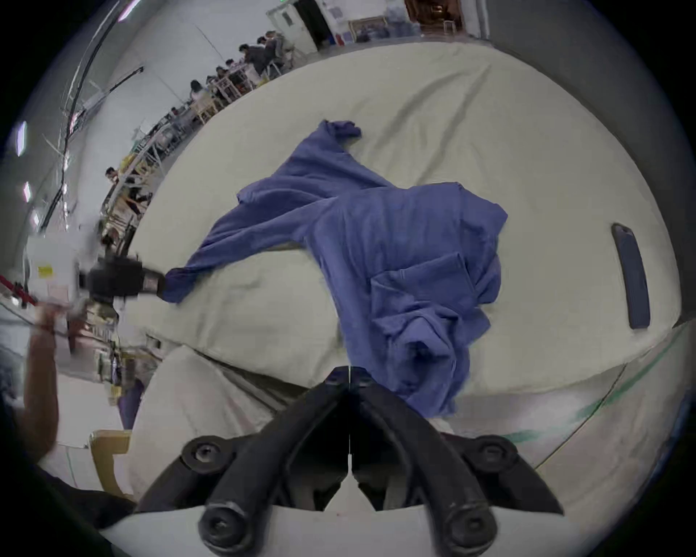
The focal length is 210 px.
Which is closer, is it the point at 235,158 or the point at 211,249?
the point at 211,249

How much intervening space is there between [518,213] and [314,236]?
24.0 centimetres

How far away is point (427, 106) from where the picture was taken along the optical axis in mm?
282

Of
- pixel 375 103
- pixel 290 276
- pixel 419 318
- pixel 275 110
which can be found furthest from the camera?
pixel 275 110

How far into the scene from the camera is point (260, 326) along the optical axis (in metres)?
0.23

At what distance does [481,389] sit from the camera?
14.7 cm

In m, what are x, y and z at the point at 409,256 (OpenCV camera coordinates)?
(0.058, -0.021, 0.191)

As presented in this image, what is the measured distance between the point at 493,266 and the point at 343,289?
151mm

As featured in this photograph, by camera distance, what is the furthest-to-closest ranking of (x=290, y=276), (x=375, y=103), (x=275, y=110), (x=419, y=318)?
(x=275, y=110), (x=375, y=103), (x=290, y=276), (x=419, y=318)

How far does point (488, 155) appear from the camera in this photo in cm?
21.4

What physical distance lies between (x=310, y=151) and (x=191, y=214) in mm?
375

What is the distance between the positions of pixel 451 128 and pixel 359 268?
28.5cm

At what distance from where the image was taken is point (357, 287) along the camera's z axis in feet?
0.63

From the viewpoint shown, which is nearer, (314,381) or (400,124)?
(314,381)

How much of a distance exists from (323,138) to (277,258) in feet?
0.62

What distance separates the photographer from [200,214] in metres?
0.39

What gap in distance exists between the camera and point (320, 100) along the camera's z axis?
16.24 inches

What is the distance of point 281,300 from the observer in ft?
0.75

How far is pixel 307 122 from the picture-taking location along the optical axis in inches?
14.83

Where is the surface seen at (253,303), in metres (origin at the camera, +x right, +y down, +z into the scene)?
(-0.118, 0.031, 0.240)

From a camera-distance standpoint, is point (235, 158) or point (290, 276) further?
point (235, 158)

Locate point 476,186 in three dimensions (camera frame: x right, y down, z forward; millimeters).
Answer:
(158, -113, 205)

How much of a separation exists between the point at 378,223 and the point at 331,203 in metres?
0.06
